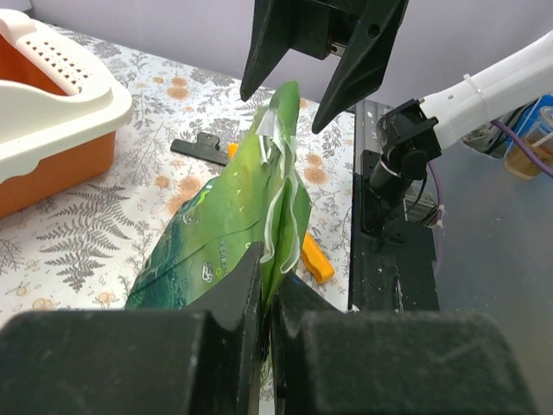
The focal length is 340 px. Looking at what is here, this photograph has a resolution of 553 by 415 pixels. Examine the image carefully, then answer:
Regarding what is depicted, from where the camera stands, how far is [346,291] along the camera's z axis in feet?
1.394

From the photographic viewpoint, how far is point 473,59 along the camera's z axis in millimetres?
663

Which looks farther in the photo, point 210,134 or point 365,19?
point 210,134

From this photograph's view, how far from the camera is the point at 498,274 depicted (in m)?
0.501

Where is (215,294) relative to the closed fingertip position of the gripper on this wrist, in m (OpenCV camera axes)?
(-0.013, 0.004, -0.062)

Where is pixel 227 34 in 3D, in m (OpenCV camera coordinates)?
(-0.087, -0.363, 0.693)

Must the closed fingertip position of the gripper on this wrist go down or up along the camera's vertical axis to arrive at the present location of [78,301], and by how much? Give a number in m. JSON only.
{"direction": "down", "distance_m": 0.076}

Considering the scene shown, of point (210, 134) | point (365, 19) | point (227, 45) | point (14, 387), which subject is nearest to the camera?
point (14, 387)

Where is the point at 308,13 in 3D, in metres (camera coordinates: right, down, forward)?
(0.032, -0.163, 0.278)

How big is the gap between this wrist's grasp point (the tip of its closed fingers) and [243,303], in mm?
69

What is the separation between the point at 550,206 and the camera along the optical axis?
64.7cm

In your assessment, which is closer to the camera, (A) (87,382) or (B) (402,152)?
(A) (87,382)

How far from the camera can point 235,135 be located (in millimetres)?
585

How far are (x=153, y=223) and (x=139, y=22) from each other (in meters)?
0.512

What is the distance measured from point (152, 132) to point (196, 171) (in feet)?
0.362

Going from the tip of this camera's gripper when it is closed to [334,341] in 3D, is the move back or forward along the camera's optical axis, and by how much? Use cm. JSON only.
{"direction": "back", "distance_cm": 11.8}

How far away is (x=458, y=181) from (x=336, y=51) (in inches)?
17.73

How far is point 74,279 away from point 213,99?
0.412m

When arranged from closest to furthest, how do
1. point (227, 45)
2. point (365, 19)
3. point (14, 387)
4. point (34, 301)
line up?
point (14, 387) → point (365, 19) → point (34, 301) → point (227, 45)

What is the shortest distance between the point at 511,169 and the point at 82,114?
0.777m

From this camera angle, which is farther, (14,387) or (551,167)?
(551,167)

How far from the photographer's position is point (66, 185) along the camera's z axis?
42.6 centimetres

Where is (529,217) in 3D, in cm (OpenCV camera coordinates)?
(47.2, 1.2, 60.9)

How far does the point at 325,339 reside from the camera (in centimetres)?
3.2

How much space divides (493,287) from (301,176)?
0.324 metres

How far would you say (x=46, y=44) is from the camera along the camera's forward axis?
0.450m

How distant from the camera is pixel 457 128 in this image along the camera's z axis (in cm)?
43.7
